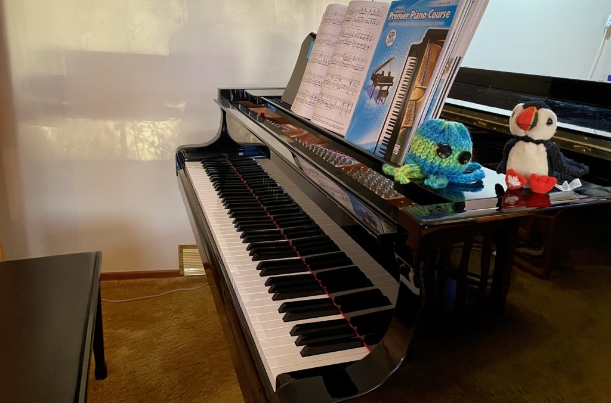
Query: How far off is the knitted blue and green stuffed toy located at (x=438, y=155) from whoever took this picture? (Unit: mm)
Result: ~1071 millimetres
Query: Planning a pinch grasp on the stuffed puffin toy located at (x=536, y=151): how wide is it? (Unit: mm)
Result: ~100 millimetres
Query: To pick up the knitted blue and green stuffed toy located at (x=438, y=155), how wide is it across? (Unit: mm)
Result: ~157 millimetres
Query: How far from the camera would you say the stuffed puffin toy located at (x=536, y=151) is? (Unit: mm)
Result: ~1031 millimetres
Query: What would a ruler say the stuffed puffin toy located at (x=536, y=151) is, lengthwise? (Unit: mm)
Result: ~152 millimetres
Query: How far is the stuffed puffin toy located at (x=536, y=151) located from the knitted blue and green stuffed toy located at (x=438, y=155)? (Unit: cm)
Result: ~15.7 centimetres
